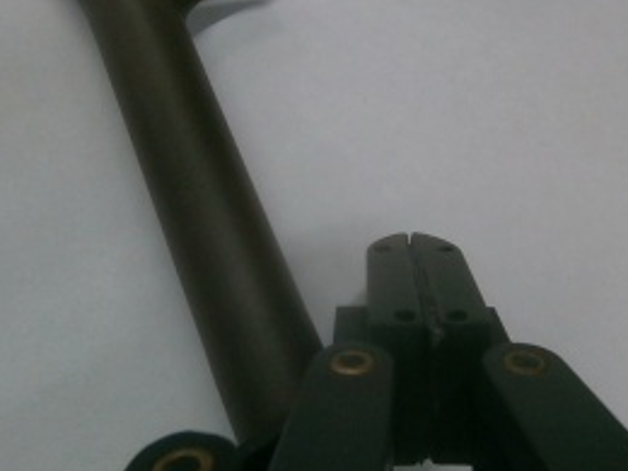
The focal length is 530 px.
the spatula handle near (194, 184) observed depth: 9 centimeters
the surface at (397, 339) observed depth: 7 centimeters
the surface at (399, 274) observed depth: 9 centimeters
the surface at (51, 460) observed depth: 9 centimeters
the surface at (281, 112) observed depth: 13 centimeters
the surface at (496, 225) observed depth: 13 centimeters
